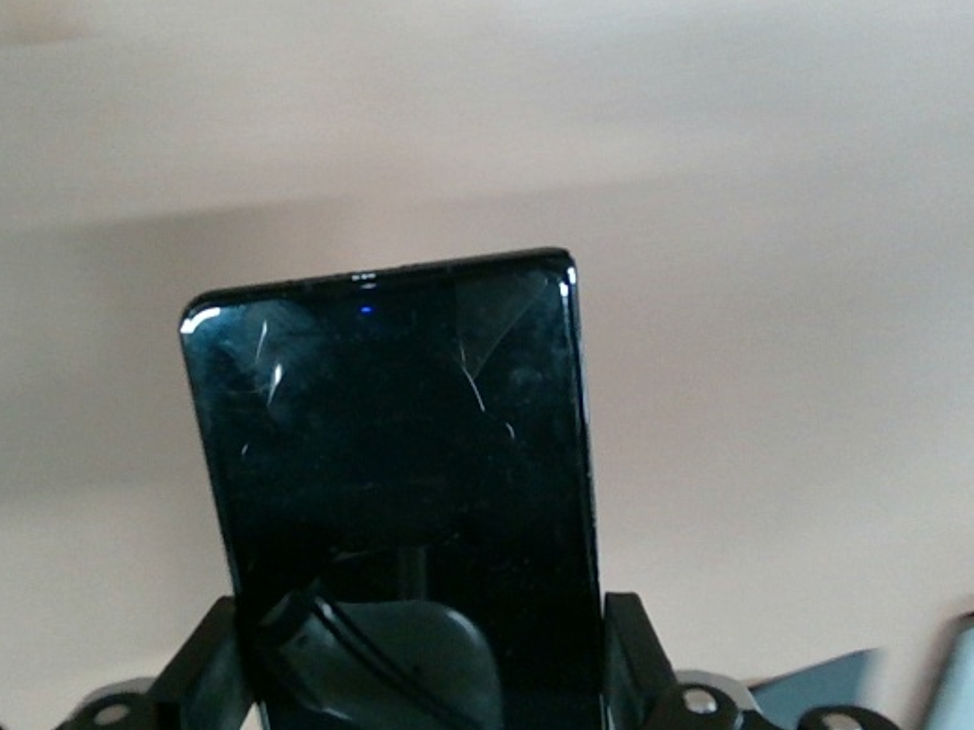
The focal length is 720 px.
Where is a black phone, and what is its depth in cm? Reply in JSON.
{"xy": [393, 416], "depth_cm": 12.9}
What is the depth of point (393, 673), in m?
0.138
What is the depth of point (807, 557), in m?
0.383
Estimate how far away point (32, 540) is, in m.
0.244
